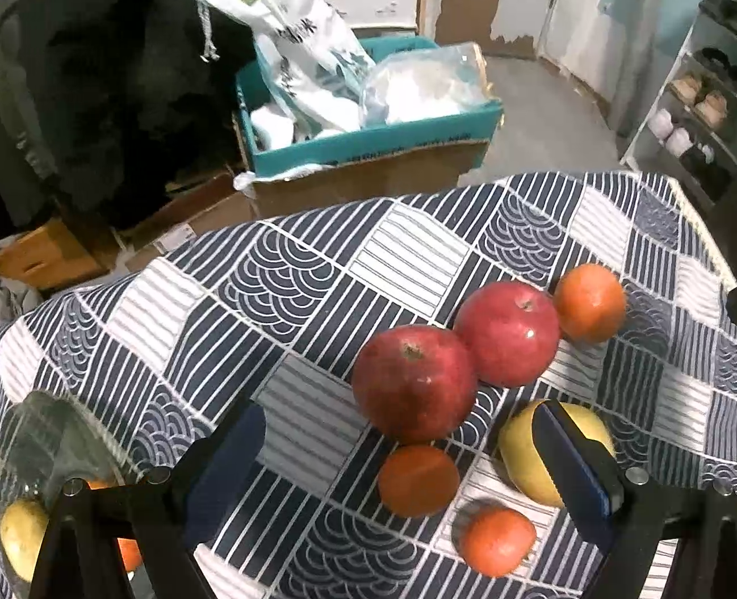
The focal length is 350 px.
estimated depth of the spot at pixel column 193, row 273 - 244mm
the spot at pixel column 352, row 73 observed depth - 405mm
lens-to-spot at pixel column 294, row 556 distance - 163mm
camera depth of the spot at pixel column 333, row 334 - 242mm
